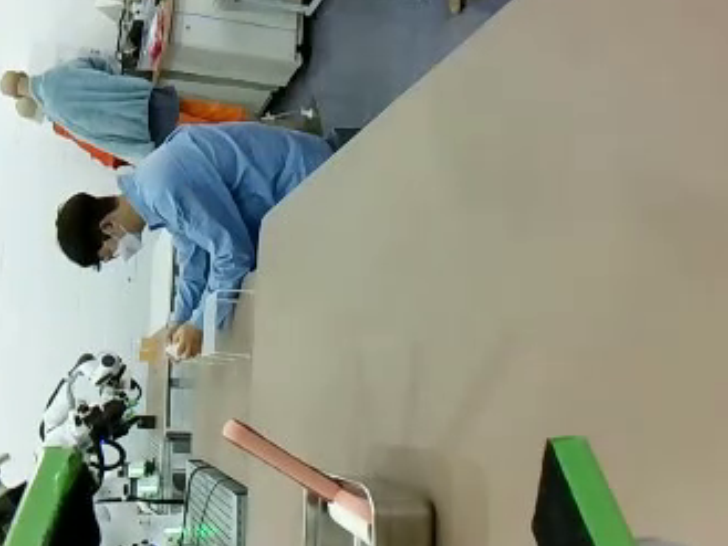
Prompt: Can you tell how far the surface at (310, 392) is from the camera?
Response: ~94.9cm

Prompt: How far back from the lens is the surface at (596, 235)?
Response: ~45.4cm

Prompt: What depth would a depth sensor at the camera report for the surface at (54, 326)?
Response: ~392.9cm

